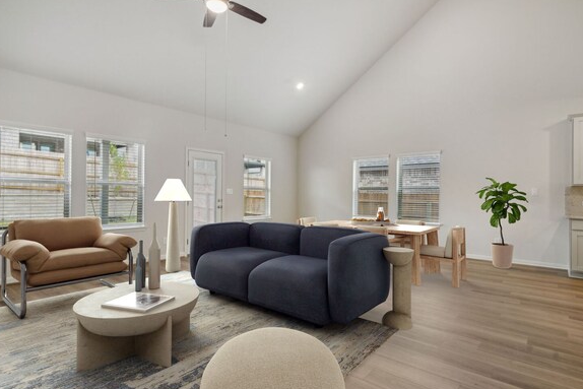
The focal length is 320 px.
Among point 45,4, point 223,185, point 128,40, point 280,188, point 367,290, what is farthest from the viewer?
point 280,188

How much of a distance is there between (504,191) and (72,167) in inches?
239

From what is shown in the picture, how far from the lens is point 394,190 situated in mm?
6289

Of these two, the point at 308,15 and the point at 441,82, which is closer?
the point at 308,15

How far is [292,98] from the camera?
6448mm

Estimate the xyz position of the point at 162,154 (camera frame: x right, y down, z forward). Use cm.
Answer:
(-217, -66, 536)

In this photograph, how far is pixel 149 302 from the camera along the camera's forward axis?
205 centimetres

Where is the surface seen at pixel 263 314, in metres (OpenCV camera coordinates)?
(-0.25, 1.09, 2.88)

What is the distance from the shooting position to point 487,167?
208 inches

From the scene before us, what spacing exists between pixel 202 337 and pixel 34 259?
5.88 feet

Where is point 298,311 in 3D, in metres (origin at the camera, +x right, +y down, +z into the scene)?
(0.05, 0.94, 2.55)

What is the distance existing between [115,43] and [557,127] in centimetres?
635

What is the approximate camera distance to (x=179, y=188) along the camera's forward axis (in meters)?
4.21

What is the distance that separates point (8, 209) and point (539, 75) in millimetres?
7716

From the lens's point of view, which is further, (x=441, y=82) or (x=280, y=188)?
(x=280, y=188)

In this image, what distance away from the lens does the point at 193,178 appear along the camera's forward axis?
580cm

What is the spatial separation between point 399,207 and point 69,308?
5.40 m

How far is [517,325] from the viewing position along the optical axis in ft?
8.61

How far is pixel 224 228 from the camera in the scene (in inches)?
145

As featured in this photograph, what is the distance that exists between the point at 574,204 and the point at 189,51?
596 cm

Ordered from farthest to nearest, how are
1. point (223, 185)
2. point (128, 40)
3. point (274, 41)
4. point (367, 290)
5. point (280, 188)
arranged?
1. point (280, 188)
2. point (223, 185)
3. point (274, 41)
4. point (128, 40)
5. point (367, 290)

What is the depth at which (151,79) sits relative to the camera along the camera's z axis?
480cm
